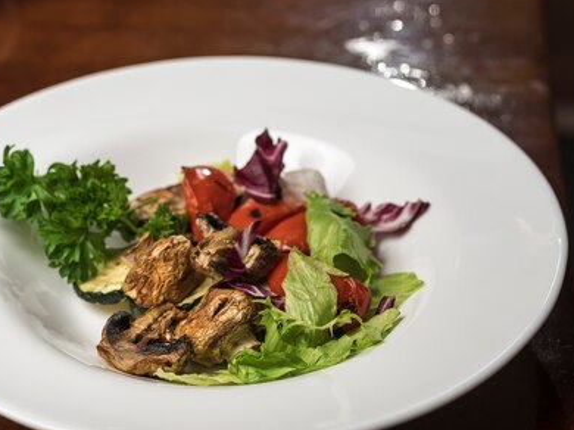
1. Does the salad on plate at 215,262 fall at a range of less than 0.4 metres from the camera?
No.
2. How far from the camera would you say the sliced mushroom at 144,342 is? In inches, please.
That's 25.4 inches.
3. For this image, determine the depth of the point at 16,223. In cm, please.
Approximately 71.4 centimetres.
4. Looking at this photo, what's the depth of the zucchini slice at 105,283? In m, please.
I'd say 0.698 metres.
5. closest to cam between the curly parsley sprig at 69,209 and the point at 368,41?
The curly parsley sprig at 69,209, by the look of it.
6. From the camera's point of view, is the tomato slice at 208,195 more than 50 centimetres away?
Yes.
